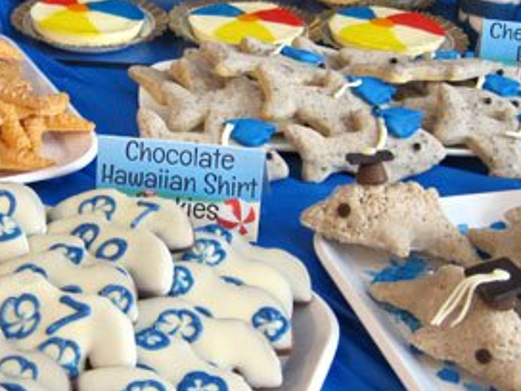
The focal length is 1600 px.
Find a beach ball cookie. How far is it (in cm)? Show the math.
Location: (391, 31)
Edges: (324, 23), (464, 39)
Size in the image = sqrt((464 - 324)^2 + (39 - 23)^2) = 141 px
Physical size ≈ 9.8 cm
Distance from the camera = focal length * physical size / size in the image = 1600 * 9.8 / 141 = 111.2 cm
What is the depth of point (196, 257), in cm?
81.4
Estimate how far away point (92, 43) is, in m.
1.102
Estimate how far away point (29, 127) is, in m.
0.944
